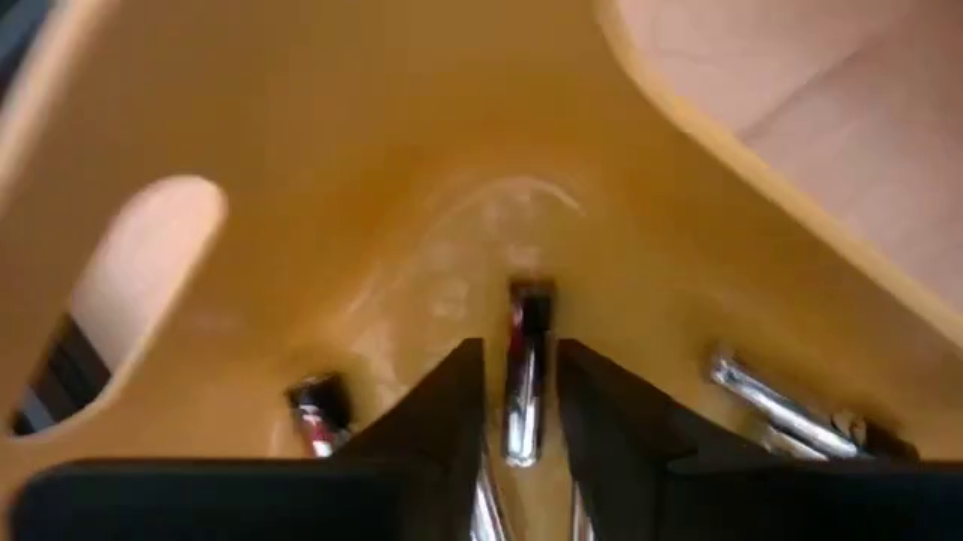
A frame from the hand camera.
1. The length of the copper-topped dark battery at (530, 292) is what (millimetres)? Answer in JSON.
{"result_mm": 42}
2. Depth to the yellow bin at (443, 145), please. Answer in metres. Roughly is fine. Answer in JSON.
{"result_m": 0.11}
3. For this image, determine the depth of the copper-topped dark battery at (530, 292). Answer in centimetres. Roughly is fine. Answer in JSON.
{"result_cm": 11}
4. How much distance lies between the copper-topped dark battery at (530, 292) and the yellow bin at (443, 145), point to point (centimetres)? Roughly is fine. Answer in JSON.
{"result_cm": 4}
